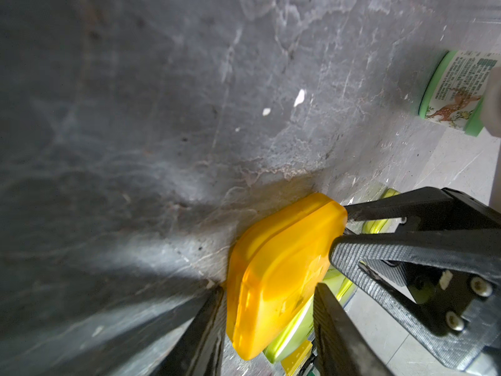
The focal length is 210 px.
In the camera picture, the vertical way to aim at the lid at pixel (279, 264) is up.
To face the green-lidded jar head-on, the arm should shift in its camera frame up.
The green-lidded jar lies ahead of the gripper tips, along the gripper axis, by 133 millimeters.
